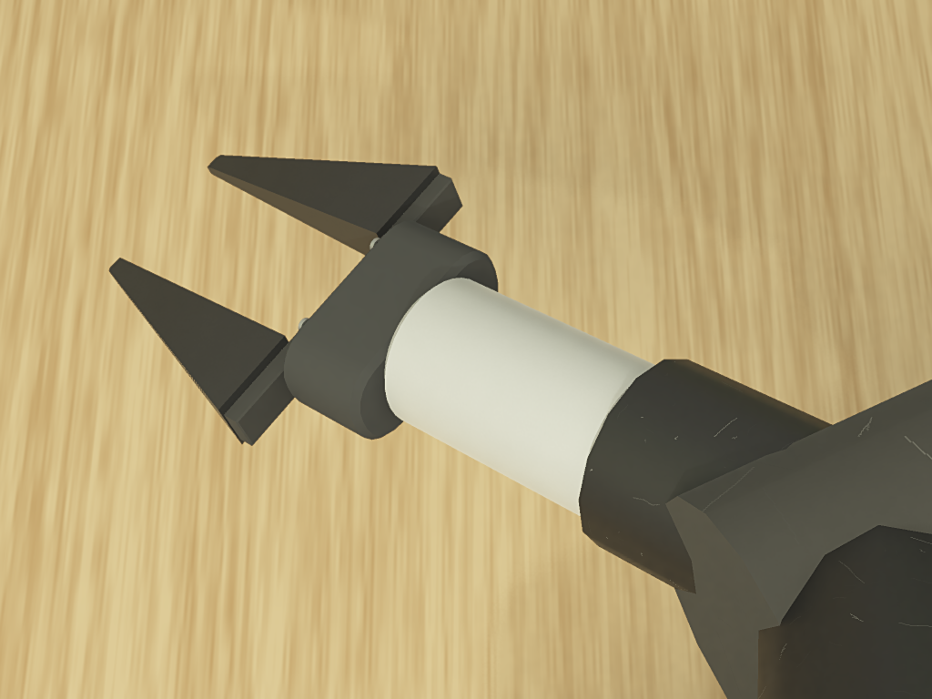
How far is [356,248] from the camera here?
528mm

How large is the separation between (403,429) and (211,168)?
0.150m

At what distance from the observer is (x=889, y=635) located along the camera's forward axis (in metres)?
0.338

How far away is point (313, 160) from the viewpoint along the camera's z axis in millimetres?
541

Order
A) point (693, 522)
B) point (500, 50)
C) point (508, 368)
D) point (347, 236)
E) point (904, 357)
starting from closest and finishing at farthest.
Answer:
point (693, 522), point (508, 368), point (347, 236), point (904, 357), point (500, 50)

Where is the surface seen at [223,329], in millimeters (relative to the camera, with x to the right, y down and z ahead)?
(-74, -6, 504)

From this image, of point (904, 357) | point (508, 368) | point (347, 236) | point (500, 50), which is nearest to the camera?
point (508, 368)

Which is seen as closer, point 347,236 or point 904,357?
point 347,236

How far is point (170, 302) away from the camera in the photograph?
1.707 ft

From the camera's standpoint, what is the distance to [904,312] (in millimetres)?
684

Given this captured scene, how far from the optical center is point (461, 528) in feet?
2.102

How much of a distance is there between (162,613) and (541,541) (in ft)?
0.482

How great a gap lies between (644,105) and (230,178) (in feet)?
0.791

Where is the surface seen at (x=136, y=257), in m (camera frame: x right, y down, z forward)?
(-0.138, -0.039, 0.692)

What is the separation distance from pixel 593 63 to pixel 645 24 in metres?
0.033

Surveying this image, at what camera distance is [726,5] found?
753 millimetres

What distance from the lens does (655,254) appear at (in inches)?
27.37

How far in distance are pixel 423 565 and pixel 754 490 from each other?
0.880 feet

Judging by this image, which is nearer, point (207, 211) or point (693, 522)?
point (693, 522)

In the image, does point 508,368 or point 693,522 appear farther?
point 508,368

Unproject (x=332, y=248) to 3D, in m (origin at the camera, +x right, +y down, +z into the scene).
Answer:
(-0.056, -0.043, 0.695)

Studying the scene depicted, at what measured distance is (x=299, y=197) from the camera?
532mm

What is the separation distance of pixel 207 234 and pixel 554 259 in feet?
0.483
